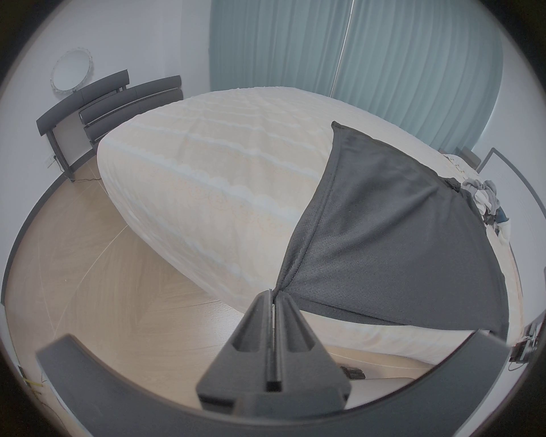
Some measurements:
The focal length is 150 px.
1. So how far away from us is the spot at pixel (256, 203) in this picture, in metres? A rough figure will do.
0.14 m.
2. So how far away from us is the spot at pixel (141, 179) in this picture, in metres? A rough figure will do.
0.15 m.
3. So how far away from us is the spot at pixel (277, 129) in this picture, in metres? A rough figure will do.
0.26 m.
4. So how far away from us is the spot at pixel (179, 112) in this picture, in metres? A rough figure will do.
0.29 m.
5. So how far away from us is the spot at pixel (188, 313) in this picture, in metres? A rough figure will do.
0.39 m.
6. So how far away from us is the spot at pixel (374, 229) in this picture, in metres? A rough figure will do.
0.12 m.
